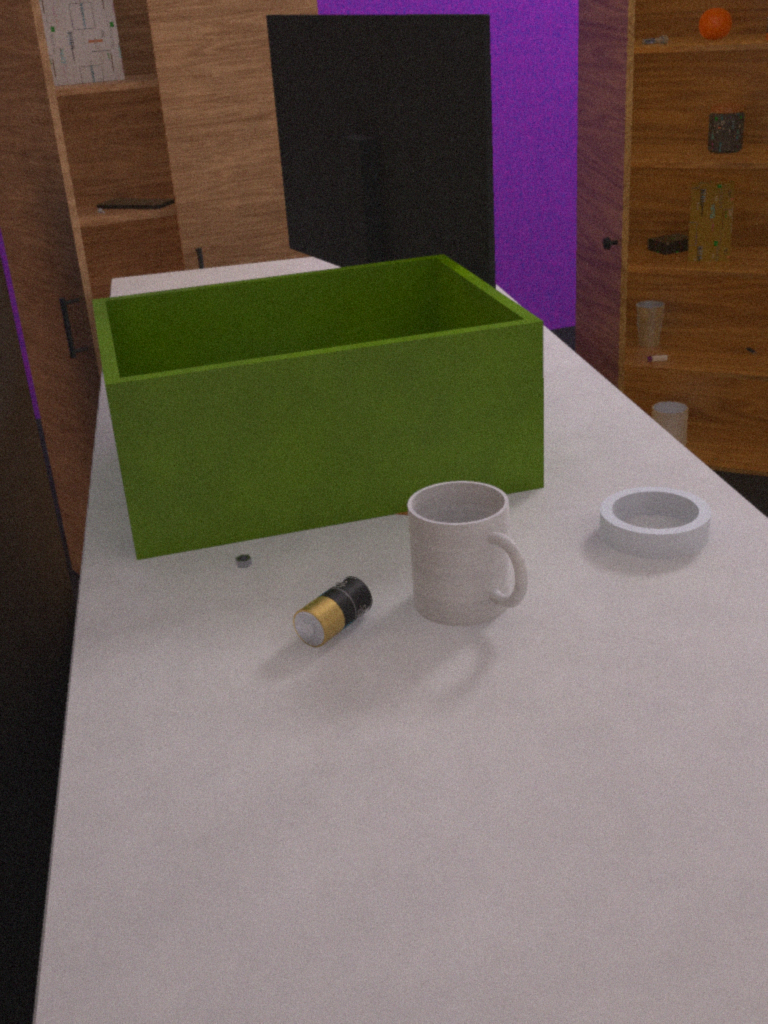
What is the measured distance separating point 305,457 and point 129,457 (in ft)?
0.519

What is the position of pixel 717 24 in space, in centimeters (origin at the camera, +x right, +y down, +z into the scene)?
(72.6, -106.2, 246.2)

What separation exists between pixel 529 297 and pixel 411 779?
326.1 cm

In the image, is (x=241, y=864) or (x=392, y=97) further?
(x=392, y=97)

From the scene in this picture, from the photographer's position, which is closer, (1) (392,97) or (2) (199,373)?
(2) (199,373)

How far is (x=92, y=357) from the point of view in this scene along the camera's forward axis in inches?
81.27

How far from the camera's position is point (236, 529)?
1.050 metres

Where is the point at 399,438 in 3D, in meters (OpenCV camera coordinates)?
(0.014, -0.069, 1.056)

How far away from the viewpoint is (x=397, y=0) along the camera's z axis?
3.305 metres

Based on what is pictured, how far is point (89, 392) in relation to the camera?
212.8cm

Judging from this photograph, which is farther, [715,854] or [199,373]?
[199,373]

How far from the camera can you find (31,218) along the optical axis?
6.792 ft

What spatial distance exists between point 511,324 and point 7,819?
89.1 centimetres

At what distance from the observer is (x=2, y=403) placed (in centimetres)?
179.6

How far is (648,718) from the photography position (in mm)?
776

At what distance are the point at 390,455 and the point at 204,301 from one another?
0.327 metres

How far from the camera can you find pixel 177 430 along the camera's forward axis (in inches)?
39.20

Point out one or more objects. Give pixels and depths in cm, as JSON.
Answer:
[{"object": "monitor", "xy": [386, 136], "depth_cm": 140.4}]
